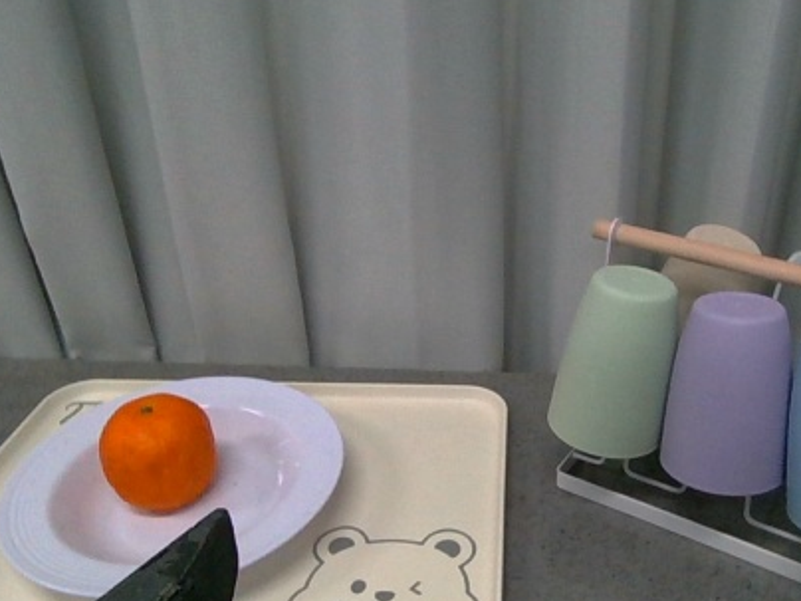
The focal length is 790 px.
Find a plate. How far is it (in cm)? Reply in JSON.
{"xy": [68, 532], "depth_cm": 50.2}
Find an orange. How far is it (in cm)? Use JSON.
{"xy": [155, 447], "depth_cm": 50.8}
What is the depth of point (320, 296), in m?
0.696
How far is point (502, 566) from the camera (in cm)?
50.0
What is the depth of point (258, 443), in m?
0.602
